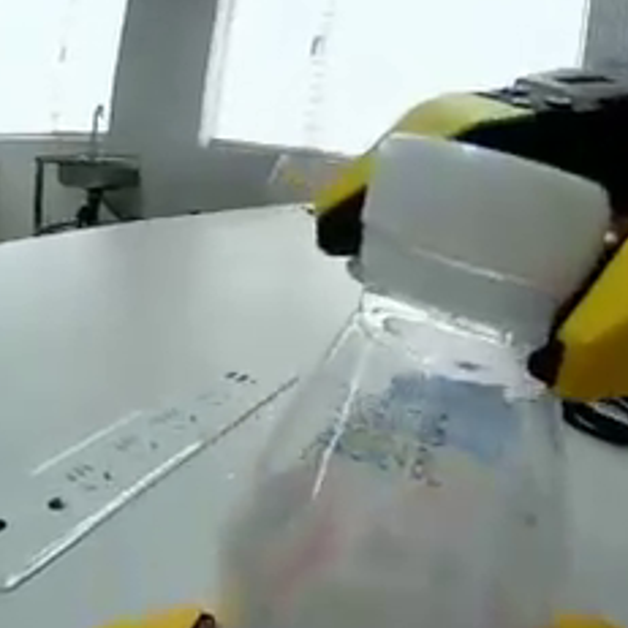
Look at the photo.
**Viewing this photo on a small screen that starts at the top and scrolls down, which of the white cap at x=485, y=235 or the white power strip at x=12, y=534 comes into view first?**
the white cap

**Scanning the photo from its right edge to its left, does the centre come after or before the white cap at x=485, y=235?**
after

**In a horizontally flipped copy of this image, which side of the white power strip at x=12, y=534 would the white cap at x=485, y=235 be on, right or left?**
left

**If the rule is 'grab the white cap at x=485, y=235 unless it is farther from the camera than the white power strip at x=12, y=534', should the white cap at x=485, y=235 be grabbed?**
yes

